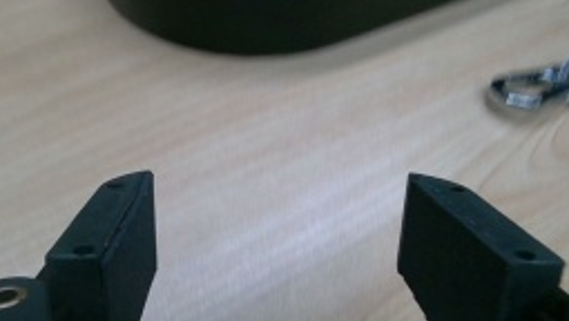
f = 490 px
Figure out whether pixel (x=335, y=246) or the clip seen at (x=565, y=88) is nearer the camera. pixel (x=335, y=246)
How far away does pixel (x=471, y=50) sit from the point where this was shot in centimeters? 23.4
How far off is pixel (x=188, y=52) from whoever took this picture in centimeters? 20.9
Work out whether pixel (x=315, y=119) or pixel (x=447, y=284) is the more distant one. pixel (x=315, y=119)
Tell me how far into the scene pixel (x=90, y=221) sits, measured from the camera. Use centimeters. 7.8
